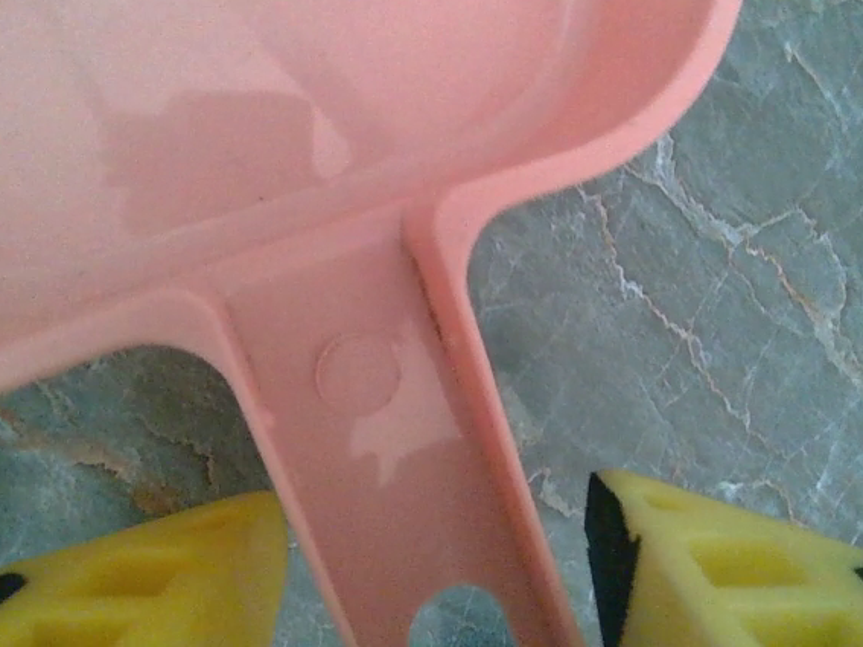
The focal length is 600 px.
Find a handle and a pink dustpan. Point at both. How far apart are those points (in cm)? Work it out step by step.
Handle: at (394, 468), depth ~ 7.3 cm
Pink dustpan: at (242, 136), depth ~ 8.9 cm
Gap in the image plane ~ 5.0 cm
Depth gap = 8.9 - 7.3 = 1.6 cm
Total distance = sqrt(gap in the image plane**2 + depth gap**2) = sqrt(5.0**2 + 1.6**2) = 5.2 cm
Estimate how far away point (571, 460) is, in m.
0.115
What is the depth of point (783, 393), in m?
0.130
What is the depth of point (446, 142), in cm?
9.9
